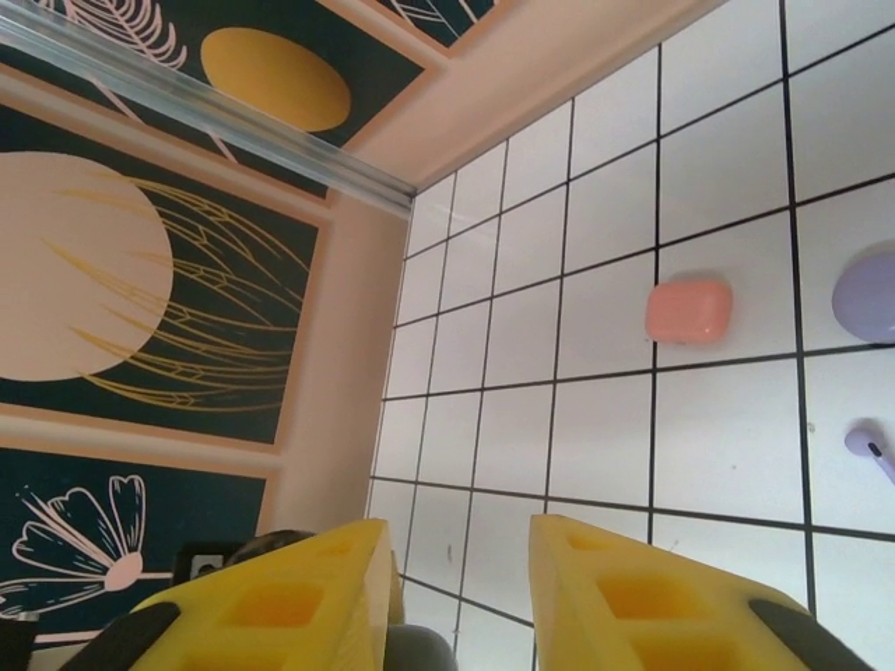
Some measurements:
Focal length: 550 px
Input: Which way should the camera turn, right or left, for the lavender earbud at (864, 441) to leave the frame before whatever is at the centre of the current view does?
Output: Left
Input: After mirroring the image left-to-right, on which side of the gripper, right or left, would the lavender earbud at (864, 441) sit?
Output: Left
